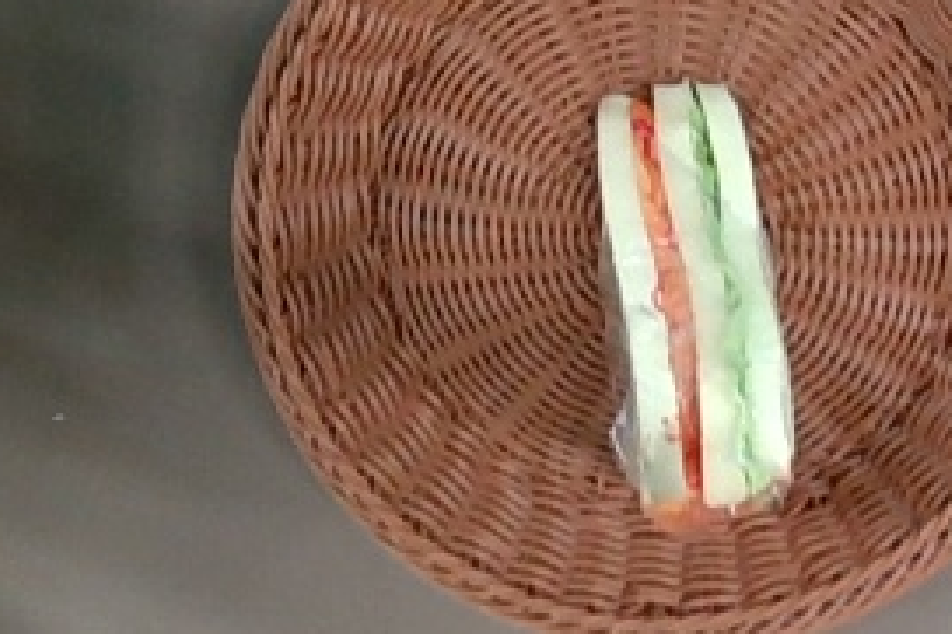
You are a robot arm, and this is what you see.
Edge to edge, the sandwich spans 50 millimetres.
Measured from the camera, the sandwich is 408 millimetres away.
